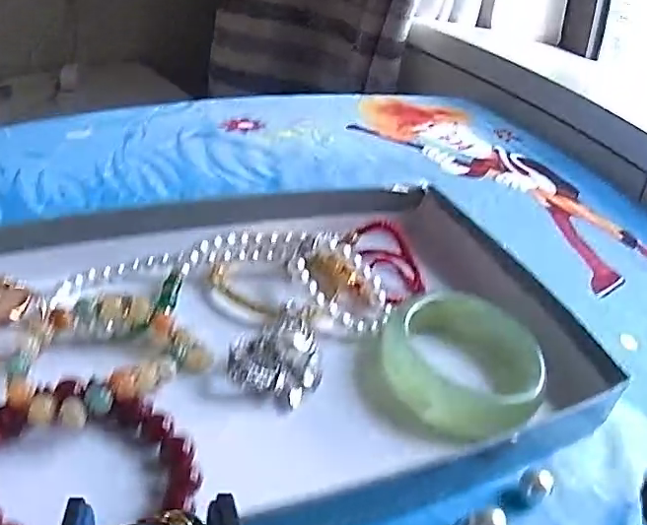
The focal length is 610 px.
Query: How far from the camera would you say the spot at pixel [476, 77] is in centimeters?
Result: 74.3 centimetres
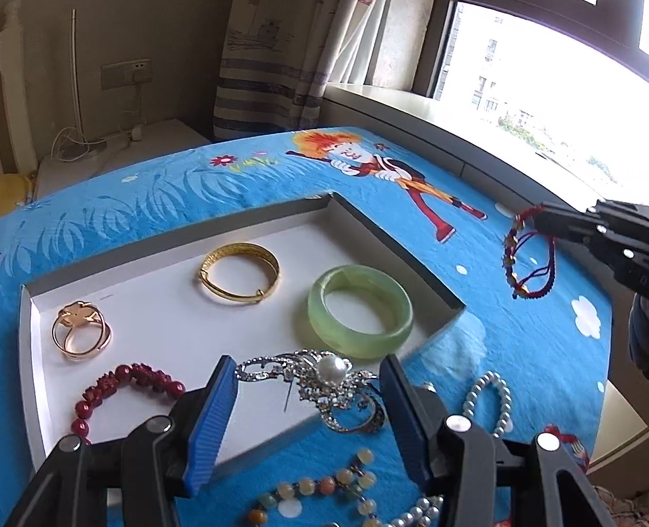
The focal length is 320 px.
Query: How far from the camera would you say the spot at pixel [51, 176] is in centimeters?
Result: 60.8 centimetres
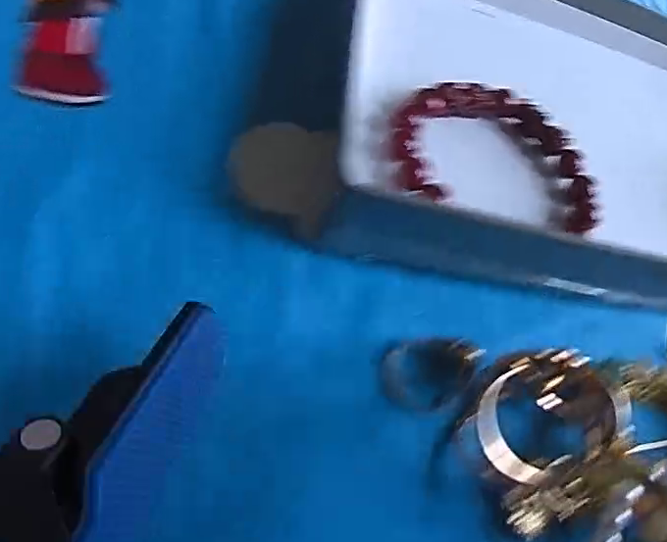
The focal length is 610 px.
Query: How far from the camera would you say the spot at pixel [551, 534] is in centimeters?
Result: 15.1 centimetres
